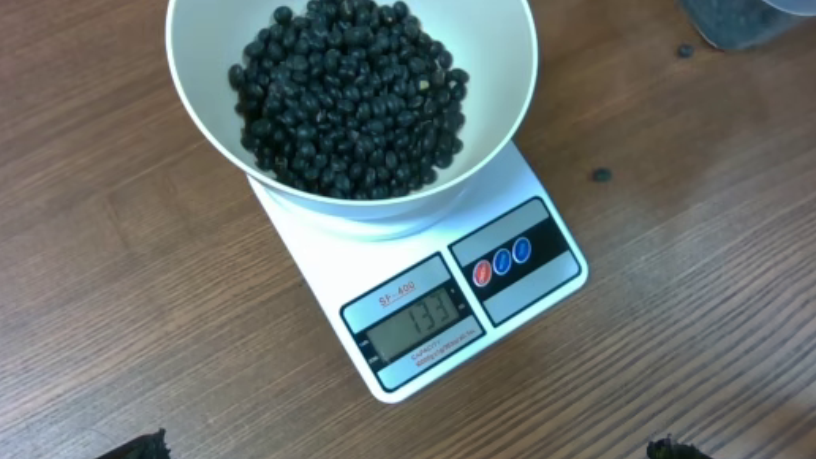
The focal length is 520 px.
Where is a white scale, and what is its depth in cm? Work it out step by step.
Location: (426, 292)
Edge pixels: (316, 295), (530, 170)
Size in pixels = √((530 − 316)² + (295 − 170)²) = 248 px
Real size ≈ 15.0 cm
Distance = focal length × real size / size in pixels = 520 × 15.0 / 248 = 31.5 cm
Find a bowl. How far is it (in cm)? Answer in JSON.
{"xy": [481, 27], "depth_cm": 27.8}
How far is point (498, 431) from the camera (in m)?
0.30
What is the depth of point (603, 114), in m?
0.36
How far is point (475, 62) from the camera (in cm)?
28.9
